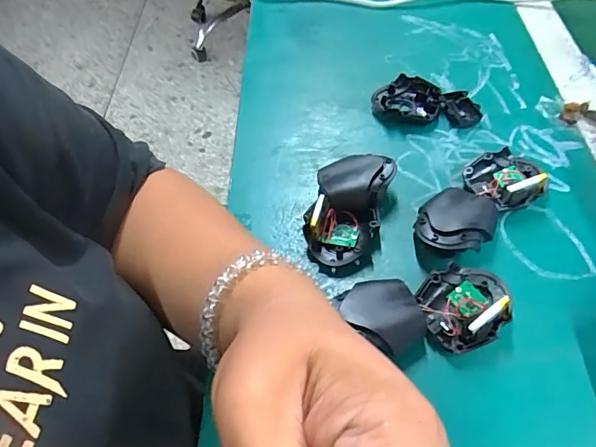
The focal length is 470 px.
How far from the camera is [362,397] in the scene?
122mm

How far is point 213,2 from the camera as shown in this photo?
2063mm

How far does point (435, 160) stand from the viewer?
0.40 meters

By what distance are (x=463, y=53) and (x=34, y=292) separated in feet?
1.49

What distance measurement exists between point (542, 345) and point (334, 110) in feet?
0.88

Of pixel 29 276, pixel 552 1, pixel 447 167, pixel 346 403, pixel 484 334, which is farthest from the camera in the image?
pixel 552 1

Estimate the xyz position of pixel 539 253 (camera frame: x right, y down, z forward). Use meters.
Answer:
(0.173, 0.022, 0.339)

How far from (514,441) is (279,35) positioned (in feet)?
1.47

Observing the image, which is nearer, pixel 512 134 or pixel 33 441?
pixel 33 441

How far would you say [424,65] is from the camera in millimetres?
476

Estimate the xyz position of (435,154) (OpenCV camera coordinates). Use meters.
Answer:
(0.118, -0.059, 0.406)

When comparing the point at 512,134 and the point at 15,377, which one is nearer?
the point at 15,377

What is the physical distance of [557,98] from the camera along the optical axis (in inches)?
17.00

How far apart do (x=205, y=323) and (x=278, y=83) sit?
340 mm

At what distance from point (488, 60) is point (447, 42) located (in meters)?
0.05

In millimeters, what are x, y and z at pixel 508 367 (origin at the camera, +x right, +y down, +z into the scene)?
(129, 88, 292)

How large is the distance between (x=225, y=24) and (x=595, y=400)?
1843mm

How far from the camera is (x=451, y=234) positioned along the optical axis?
0.32 metres

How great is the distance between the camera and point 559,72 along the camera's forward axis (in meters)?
0.46

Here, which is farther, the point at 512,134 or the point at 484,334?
the point at 512,134

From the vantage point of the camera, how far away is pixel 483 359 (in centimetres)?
29.2

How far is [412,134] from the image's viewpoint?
1.378 feet

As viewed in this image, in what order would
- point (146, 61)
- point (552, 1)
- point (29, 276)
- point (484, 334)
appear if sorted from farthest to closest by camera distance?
point (146, 61) > point (552, 1) > point (484, 334) > point (29, 276)
